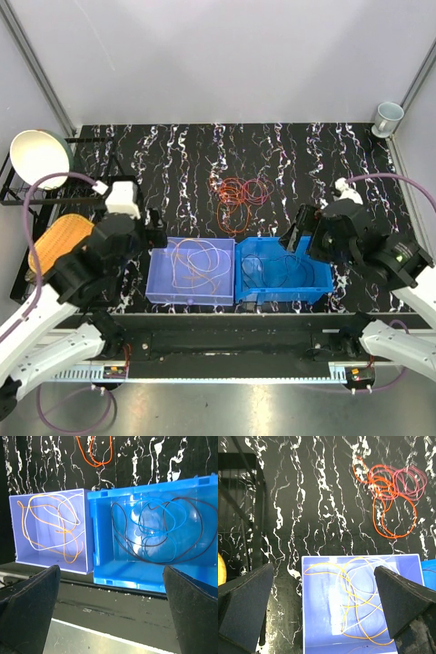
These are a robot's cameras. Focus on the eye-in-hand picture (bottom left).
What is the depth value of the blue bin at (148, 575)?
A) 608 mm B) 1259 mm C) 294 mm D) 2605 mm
C) 294 mm
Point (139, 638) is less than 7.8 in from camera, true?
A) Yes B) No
B) No
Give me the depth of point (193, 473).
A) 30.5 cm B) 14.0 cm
A) 30.5 cm
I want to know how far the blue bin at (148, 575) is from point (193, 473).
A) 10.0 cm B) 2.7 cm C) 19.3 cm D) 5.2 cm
C) 19.3 cm
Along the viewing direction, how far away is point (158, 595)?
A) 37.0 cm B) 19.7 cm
A) 37.0 cm
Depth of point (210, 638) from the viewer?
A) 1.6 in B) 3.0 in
B) 3.0 in
